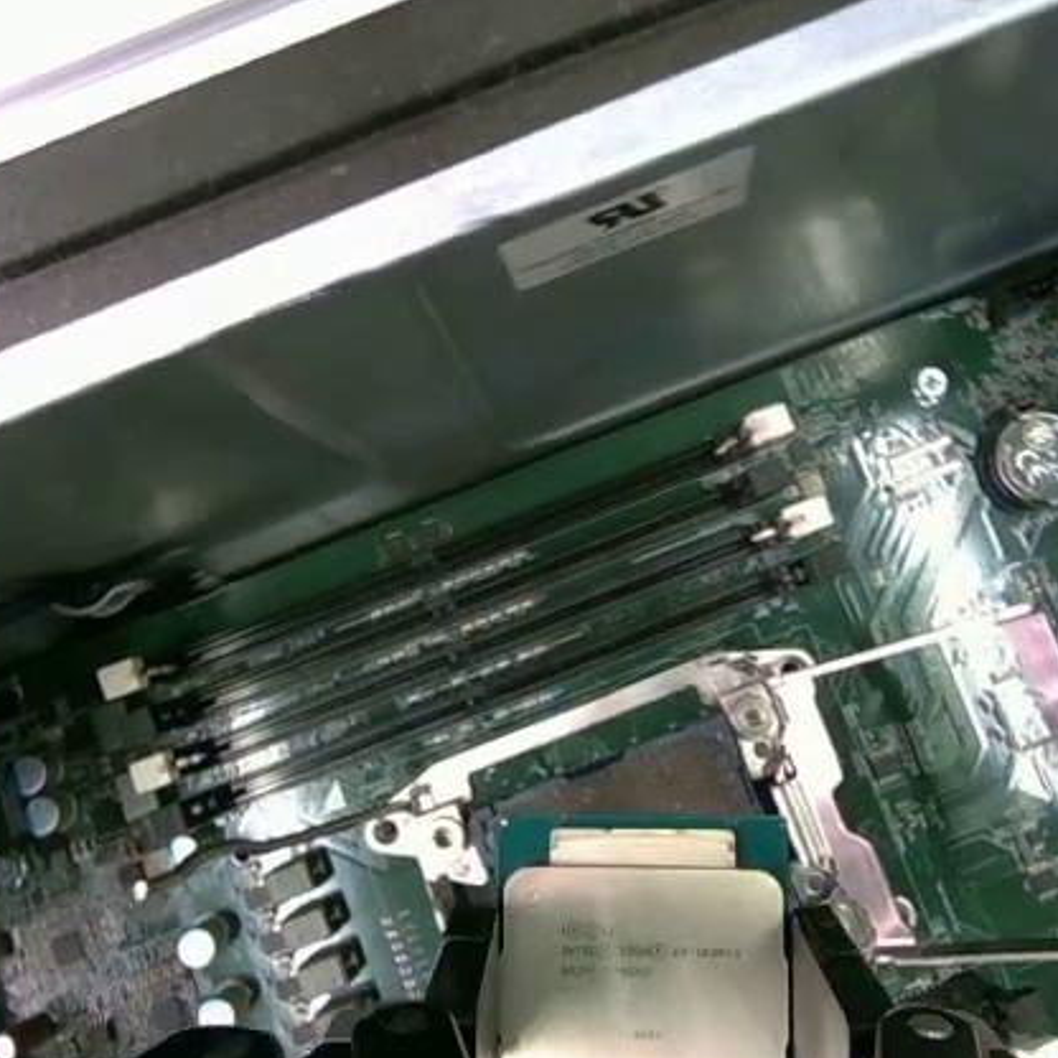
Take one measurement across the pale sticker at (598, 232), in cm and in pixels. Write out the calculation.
Actual span ≈ 3.0 cm
Edges: (506, 269), (750, 172)
Span in the image = sqrt((750 - 506)^2 + (269 - 172)^2) = 263 px
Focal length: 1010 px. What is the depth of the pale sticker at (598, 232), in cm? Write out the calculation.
Depth = focal length * actual span / span in the image = 1010 * 3.0 / 263 = 11.5 cm
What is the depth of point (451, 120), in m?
0.075
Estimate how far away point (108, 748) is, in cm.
21.8
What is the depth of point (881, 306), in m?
0.217
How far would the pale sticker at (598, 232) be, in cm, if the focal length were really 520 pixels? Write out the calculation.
Depth = focal length * actual span / span in the image = 520 * 3.0 / 263 = 5.9 cm
